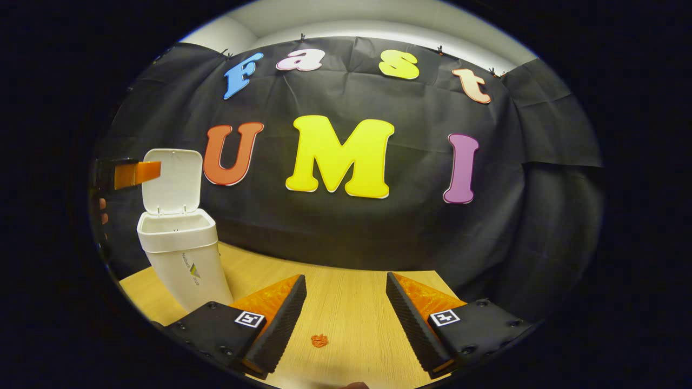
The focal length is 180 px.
I want to know how far the point at (286, 187) is from the camera.
59.5 cm
100 cm: is the point at (228, 139) farther than that from the camera?
no
Checking: how far is the point at (376, 107) from my camera right now?
55.3 cm
